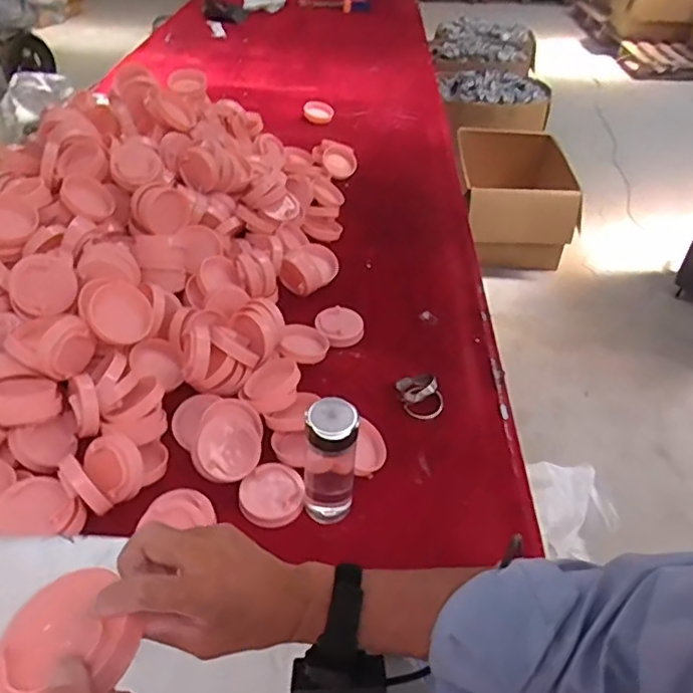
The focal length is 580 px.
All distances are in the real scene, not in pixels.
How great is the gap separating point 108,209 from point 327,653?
3.449 feet

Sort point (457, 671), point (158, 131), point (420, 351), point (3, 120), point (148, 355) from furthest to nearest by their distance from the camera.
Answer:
point (3, 120) → point (158, 131) → point (420, 351) → point (148, 355) → point (457, 671)

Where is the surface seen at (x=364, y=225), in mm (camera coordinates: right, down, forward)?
(45, -313, 1500)

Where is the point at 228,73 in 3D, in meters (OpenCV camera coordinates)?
(-0.510, -1.178, 2.503)

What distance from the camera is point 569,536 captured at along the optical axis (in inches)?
64.36

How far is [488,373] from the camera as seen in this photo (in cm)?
112.4

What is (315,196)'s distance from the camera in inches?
61.29

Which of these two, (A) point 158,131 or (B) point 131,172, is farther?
(A) point 158,131

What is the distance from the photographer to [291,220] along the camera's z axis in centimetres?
136.6

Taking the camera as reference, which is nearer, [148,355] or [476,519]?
[476,519]

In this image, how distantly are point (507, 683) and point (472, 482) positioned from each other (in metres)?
0.550

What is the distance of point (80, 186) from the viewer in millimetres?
1163

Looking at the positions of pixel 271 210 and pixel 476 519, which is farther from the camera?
pixel 271 210

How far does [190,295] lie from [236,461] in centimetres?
39.1

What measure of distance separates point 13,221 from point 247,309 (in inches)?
18.10

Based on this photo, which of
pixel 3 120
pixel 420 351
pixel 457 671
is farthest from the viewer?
pixel 3 120

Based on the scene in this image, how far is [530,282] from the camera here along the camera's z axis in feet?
9.155

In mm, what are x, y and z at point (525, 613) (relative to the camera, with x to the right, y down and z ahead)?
(121, 180, 392)

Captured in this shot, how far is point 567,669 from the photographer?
36.3cm

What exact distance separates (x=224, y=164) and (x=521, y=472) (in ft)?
3.045

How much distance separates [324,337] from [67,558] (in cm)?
60.9

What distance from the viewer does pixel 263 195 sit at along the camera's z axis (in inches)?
55.50

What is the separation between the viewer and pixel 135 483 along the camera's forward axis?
828 millimetres
